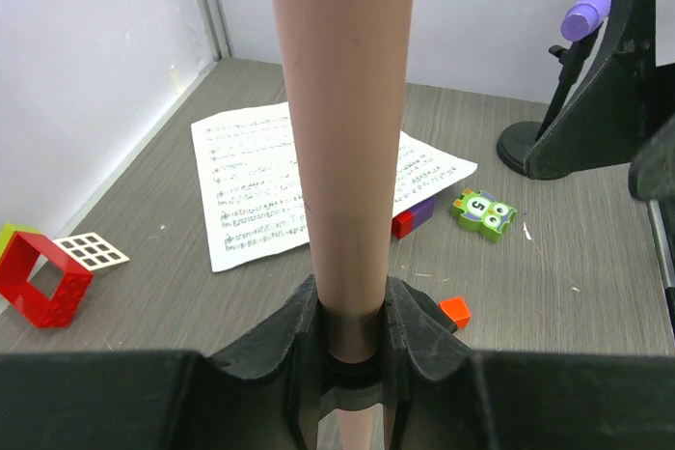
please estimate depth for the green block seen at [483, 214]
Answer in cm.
50.8 centimeters

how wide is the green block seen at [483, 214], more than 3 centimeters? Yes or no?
yes

